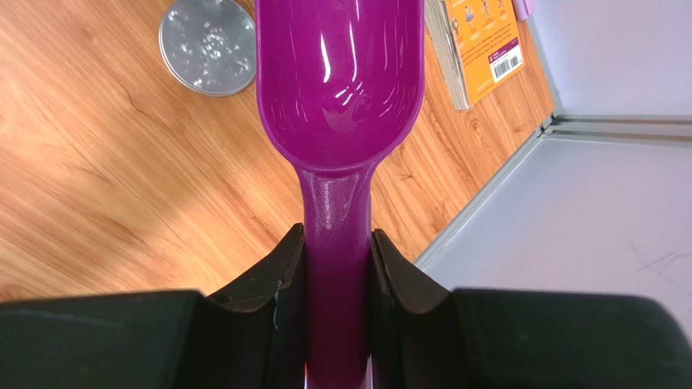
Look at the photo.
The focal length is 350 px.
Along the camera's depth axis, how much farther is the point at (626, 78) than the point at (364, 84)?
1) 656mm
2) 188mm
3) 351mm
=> 3
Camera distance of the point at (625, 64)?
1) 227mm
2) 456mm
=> 2
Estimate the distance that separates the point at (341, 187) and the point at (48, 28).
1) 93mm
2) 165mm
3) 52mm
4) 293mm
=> 4
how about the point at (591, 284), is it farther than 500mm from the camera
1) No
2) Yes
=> 1
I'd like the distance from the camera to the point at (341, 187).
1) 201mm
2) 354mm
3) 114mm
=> 3
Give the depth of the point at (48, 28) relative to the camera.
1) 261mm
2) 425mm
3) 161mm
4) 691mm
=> 1
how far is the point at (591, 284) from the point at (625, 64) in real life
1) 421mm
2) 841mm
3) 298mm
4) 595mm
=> 3
